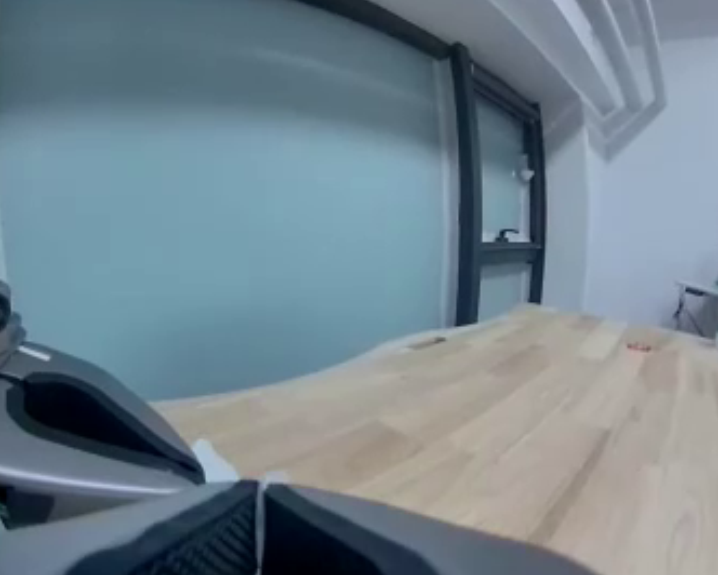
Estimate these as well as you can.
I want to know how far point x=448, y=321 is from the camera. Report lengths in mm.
1566 mm.

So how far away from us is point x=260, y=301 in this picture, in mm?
904 mm.

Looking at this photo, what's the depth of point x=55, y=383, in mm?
102 mm.

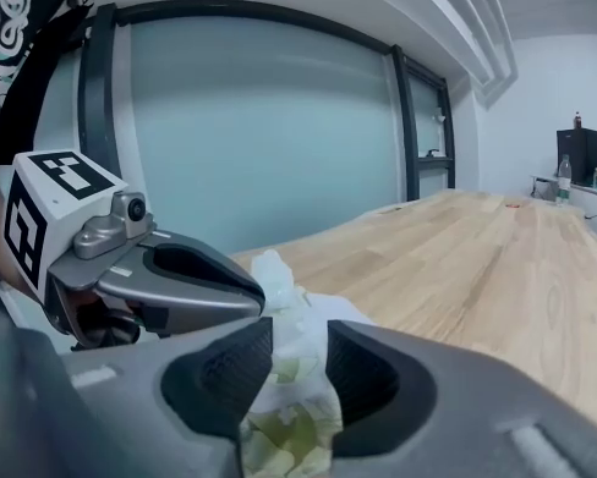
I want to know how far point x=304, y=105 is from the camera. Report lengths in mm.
801 mm.

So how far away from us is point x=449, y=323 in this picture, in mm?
175 mm.

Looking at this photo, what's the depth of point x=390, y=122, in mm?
1104 mm.

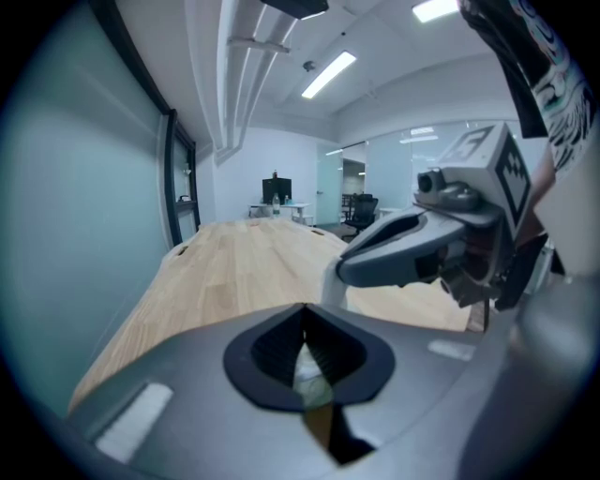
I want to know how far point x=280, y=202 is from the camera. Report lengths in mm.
2593 mm.

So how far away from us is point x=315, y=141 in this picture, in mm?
3565 mm.

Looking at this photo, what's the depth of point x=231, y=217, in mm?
3031 mm.

